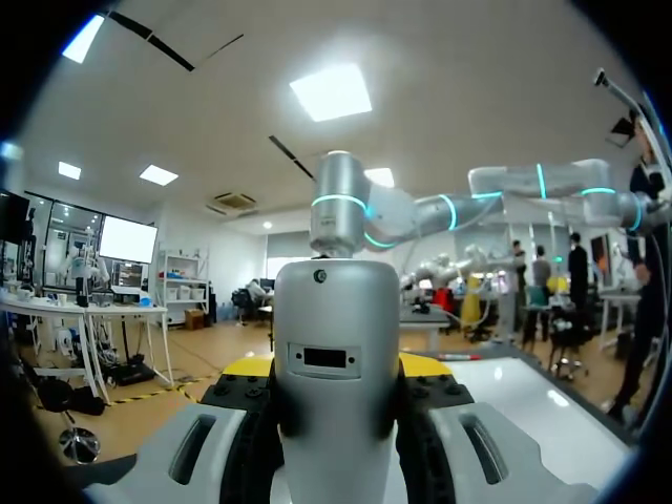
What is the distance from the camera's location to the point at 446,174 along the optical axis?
296.1 cm

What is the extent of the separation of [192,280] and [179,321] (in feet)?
3.045

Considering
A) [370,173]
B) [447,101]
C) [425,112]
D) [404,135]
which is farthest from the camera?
[370,173]

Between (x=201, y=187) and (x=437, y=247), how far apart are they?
4783mm

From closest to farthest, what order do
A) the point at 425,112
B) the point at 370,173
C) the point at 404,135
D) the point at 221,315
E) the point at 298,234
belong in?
1. the point at 425,112
2. the point at 404,135
3. the point at 370,173
4. the point at 221,315
5. the point at 298,234

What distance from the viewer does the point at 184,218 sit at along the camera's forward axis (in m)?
3.933

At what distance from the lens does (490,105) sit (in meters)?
1.419

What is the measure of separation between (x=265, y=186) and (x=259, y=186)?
0.317 ft

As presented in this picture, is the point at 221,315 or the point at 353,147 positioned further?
the point at 221,315

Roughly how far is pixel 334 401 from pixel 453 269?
1.587 m

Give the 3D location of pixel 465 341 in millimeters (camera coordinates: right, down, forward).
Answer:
(2054, 1354, 3089)

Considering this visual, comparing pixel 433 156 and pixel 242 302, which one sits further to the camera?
pixel 242 302

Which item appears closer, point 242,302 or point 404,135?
point 404,135

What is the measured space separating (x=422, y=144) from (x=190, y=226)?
15.461 ft

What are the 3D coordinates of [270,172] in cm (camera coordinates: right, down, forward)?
(-105.6, -130.1, 302.4)

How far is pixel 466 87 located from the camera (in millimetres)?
1309

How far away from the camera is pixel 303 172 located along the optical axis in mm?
3100

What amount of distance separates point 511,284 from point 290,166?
308.1cm

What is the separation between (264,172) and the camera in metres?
3.022

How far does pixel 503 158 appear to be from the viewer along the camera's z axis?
2208 mm

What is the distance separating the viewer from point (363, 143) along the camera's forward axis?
242.0cm

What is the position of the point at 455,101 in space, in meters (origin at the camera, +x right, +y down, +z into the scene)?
(1.096, -1.528, 1.526)

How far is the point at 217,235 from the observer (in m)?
4.718
